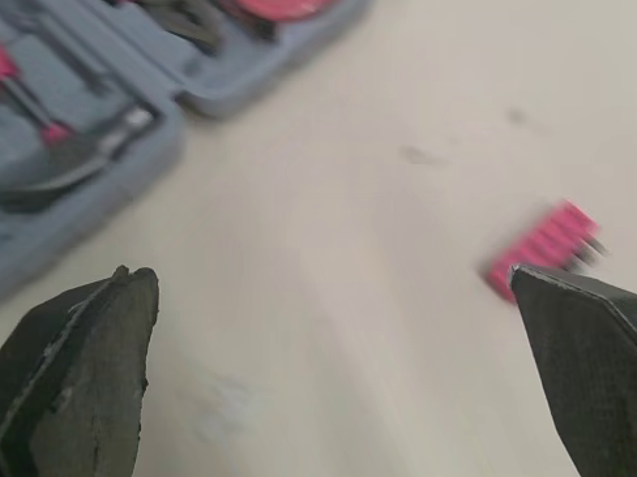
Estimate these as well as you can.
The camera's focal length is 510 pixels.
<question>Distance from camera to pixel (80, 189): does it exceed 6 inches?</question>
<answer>Yes.</answer>
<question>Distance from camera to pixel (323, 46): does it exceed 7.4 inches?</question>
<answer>Yes.</answer>
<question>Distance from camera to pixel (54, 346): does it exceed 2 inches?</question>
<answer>Yes.</answer>
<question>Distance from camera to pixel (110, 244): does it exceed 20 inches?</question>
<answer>No.</answer>
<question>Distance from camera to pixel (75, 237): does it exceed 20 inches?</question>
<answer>No.</answer>
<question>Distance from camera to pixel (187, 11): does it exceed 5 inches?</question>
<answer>Yes.</answer>
